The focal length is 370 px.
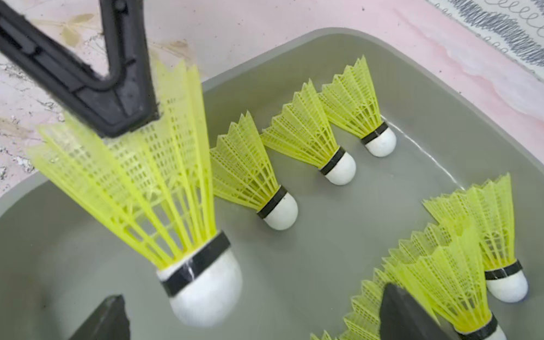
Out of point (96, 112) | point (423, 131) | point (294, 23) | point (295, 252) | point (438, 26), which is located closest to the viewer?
point (96, 112)

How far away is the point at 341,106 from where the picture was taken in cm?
31.0

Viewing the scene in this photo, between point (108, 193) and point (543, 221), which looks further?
point (543, 221)

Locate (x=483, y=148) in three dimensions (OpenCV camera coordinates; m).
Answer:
(0.172, -0.019, 0.311)

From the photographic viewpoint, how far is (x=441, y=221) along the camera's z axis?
0.296m

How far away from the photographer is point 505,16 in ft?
1.567

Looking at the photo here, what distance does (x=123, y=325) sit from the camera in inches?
3.87

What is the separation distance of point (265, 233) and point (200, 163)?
0.548 feet

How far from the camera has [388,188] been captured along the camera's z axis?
0.322 meters

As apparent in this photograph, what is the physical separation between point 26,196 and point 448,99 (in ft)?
1.024

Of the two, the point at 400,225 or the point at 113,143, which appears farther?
the point at 400,225

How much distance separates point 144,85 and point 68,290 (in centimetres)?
18.0

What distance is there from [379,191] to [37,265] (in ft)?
0.825

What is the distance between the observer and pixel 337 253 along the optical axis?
11.20 inches

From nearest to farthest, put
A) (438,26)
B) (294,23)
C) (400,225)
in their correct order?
(400,225) < (294,23) < (438,26)

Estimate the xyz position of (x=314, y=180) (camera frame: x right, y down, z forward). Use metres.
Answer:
(0.034, 0.006, 0.311)

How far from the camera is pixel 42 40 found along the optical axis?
9.1 centimetres

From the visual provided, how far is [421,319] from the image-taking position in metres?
0.088

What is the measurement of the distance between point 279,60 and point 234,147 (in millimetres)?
88

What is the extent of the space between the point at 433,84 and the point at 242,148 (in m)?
0.179

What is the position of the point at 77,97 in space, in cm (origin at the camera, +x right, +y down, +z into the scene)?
(-5.6, -1.9, 9.9)

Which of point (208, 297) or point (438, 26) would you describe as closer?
point (208, 297)

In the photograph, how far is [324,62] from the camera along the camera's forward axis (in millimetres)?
335
